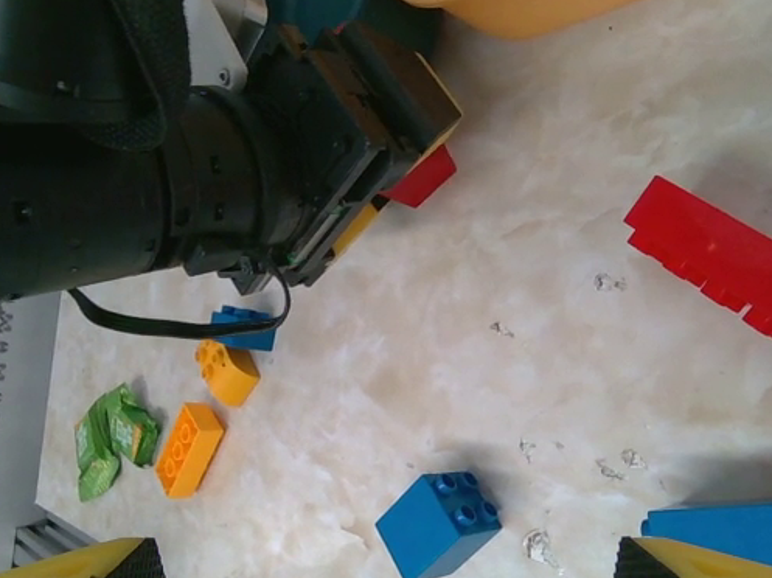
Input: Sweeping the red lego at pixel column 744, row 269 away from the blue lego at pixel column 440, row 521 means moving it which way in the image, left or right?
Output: right
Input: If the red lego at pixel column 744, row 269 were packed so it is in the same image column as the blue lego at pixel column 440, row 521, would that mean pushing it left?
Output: yes
